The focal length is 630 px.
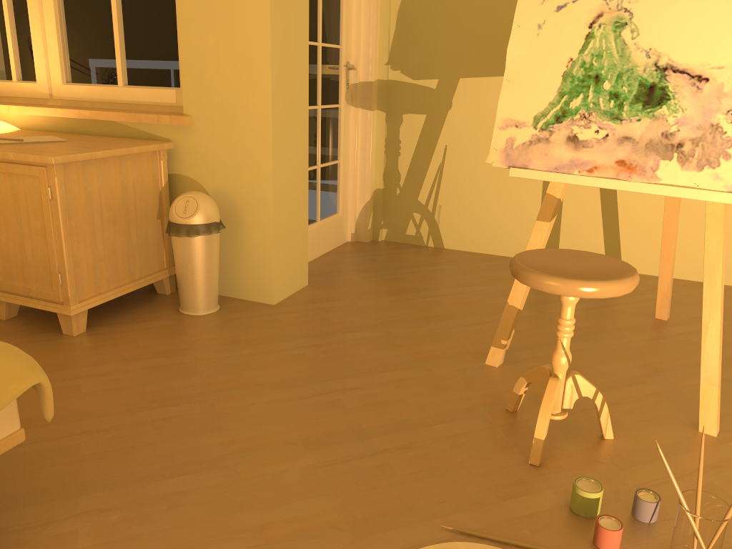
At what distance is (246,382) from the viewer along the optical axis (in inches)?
87.3

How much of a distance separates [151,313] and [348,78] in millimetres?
1865

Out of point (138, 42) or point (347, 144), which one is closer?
point (138, 42)

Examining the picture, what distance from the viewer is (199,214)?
2675 mm

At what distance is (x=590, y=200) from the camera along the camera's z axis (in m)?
3.64

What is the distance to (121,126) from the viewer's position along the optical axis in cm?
303

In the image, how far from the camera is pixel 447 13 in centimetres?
367

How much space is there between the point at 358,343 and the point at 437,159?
5.70ft

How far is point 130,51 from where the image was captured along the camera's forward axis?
3085mm

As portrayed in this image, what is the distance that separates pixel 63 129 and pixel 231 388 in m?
1.84

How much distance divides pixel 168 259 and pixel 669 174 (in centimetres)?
217

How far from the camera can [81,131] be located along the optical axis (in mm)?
3138

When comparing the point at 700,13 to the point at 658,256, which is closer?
the point at 700,13

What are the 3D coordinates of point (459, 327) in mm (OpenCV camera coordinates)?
(407, 232, 2766)

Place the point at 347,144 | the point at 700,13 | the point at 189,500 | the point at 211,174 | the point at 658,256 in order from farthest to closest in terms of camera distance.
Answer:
the point at 347,144 → the point at 658,256 → the point at 211,174 → the point at 700,13 → the point at 189,500

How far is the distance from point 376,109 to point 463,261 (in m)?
1.09

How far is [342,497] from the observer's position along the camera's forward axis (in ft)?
5.34

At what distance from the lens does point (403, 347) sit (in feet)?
8.34

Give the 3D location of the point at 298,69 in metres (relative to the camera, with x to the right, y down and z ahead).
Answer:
(-0.31, -0.93, 2.87)

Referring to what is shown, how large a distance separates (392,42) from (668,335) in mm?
2296

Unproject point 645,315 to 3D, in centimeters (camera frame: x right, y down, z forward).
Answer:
(132, 19, 298)

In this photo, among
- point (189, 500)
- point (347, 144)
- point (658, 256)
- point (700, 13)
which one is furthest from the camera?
point (347, 144)

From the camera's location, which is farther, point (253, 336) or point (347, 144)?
point (347, 144)
